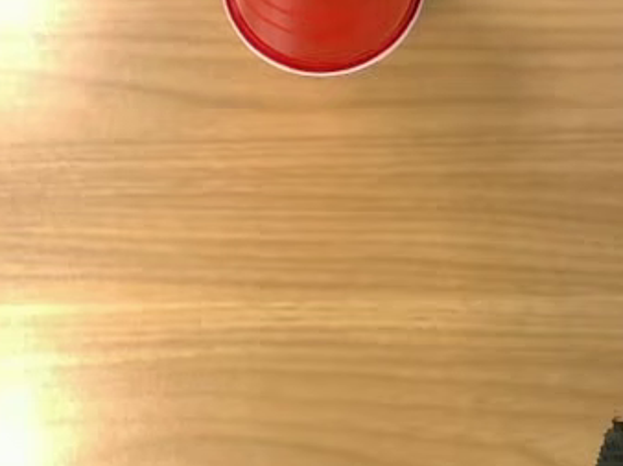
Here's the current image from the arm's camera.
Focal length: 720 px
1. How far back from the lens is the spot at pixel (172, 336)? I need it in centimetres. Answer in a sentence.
The estimated depth of the spot at pixel (172, 336) from the camera is 32.2 centimetres.
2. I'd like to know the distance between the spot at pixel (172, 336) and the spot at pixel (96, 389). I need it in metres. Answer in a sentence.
A string stretched from the spot at pixel (172, 336) to the spot at pixel (96, 389) would measure 0.042 metres.
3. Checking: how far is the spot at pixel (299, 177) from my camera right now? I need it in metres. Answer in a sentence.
The spot at pixel (299, 177) is at a depth of 0.330 metres.
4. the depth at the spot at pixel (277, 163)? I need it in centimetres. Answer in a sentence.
The spot at pixel (277, 163) sits 33.0 centimetres from the camera.
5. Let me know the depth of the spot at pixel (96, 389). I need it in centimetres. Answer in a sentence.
The distance from the camera to the spot at pixel (96, 389) is 32.0 centimetres.
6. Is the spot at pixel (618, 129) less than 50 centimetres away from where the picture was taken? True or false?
True.
